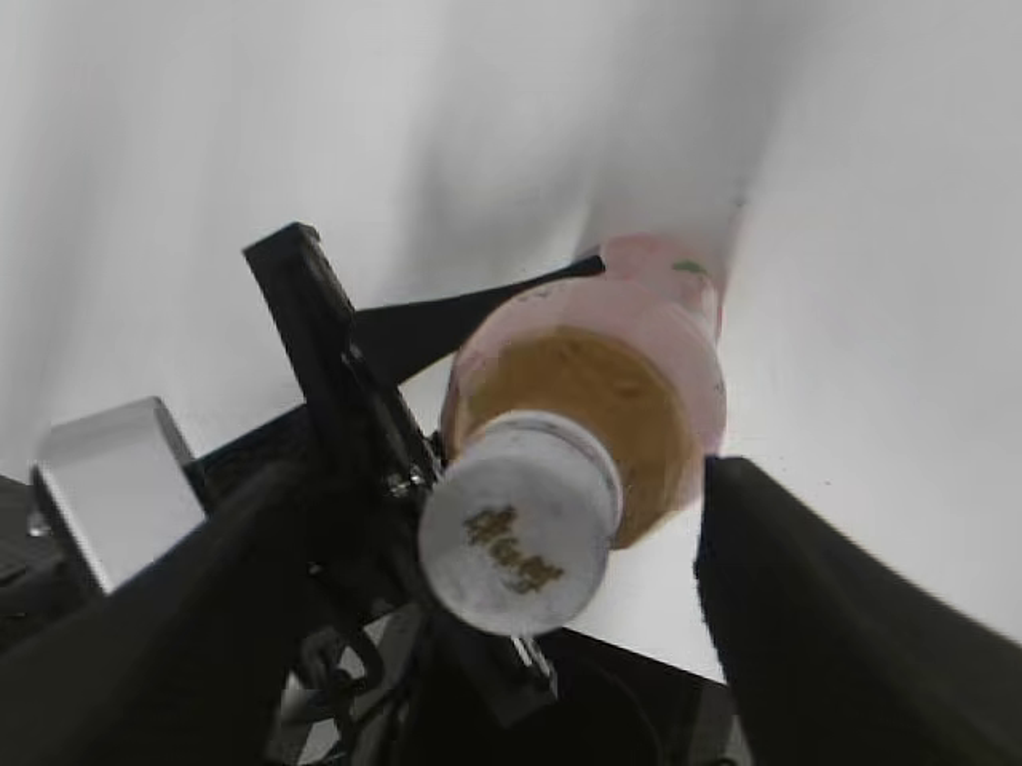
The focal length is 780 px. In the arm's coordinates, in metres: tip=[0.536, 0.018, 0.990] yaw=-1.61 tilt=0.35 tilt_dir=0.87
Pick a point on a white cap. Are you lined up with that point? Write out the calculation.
White cap: pixel (522, 514)
Spot straight below the gripper: (506, 518)
Error right in the picture ≈ 0.003 m
Error up in the picture ≈ 0.001 m
Picture right, in the arm's axes = (cos(yaw), sin(yaw)) = (cos(-1.61), sin(-1.61)) = (-0.039, -0.999)
Picture up, in the arm's axes = (-sin(yaw), cos(yaw)) = (0.999, -0.039)
Move = error right × picture right + error up × picture up = 0.003 × (-0.039, -0.999) + 0.001 × (0.999, -0.039) = (0.001, -0.003) m
New position = tip + move = (0.536, 0.018) + (0.001, -0.003) = (0.537, 0.015) m
Distance to move = √(0.001² + (-0.003)²) = 0.003 m
Lined up (within 0.02 m)? 0.003 < 0.02, so yes
